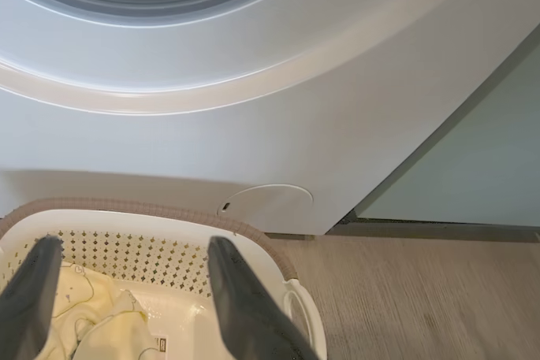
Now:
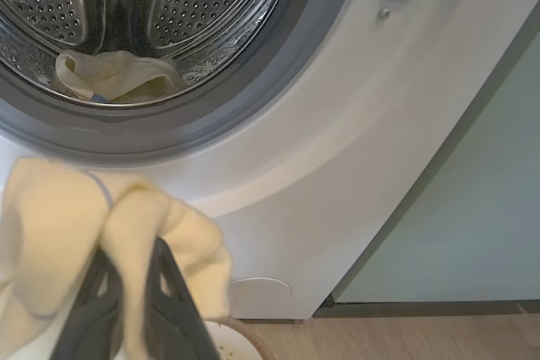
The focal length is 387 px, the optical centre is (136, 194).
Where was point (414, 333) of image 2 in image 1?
[428, 257]
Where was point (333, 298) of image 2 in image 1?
[355, 213]
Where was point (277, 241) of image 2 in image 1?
[311, 139]
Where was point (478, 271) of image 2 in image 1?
[520, 191]
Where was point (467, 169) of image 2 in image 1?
out of view
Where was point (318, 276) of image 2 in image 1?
[346, 186]
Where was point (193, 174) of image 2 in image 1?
[224, 42]
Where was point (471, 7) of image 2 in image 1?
out of view
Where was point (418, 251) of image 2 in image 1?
[465, 163]
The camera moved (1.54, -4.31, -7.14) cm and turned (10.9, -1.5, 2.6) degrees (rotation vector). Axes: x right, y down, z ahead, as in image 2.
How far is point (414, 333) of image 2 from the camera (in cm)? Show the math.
Match in image 1: (428, 257)
Lens distortion: too large to triangulate
Estimated depth ≈ 59.9 cm
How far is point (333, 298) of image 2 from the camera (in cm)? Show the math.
Match in image 1: (355, 213)
Lens distortion: small
Without the rotation = (355, 213) rotated by (-10.9, 1.5, -2.6) degrees = (377, 279)
Shift in x = 377 - 333 = 44 px
Pixels from centre = 377 - 136 = 241 px
Depth = (focal length · move right - pixels from centre · move ahead) / shift = (387 · 1.54 - 241 · (-7.14)) / 44 = (595.98 - (-1720.74)) / 44 = 2316.72 / 44 = 52.7 cm
